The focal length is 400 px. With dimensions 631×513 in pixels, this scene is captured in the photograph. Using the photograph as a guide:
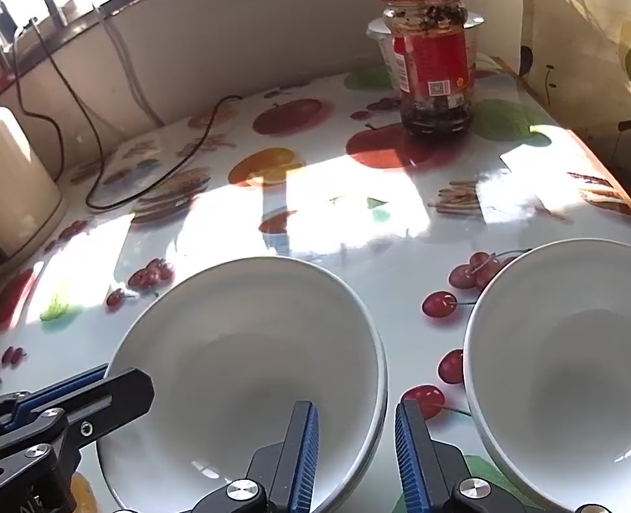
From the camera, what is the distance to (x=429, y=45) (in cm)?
26.6

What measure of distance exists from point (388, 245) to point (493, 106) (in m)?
0.215

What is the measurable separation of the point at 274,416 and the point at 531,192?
0.732 feet

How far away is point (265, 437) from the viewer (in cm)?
15.4

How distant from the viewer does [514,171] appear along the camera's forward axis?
0.271 m

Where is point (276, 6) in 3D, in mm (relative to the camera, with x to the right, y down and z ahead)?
(-58, -332, 453)

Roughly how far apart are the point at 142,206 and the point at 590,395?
0.407 m

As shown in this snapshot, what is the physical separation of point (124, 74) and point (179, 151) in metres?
0.195

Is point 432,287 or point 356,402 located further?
point 432,287

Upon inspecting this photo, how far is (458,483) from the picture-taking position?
0.071m

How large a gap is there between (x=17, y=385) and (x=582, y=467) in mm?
396

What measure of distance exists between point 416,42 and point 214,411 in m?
0.281

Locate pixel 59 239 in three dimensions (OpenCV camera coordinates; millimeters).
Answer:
(-309, -30, 413)

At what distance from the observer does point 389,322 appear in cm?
21.0

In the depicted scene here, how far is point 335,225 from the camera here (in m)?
0.278

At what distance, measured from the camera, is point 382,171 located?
0.310 m

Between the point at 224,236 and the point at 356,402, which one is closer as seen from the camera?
the point at 356,402

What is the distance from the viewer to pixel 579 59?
1.082ft

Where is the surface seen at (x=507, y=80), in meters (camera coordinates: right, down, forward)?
(0.213, -0.210, 0.393)

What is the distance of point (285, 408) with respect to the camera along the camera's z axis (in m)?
0.158

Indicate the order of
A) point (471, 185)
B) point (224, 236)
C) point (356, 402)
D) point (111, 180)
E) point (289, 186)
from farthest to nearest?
point (111, 180) > point (289, 186) > point (224, 236) > point (471, 185) > point (356, 402)

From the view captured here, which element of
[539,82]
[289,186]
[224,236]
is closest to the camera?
[224,236]

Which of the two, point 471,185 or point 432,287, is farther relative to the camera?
point 471,185
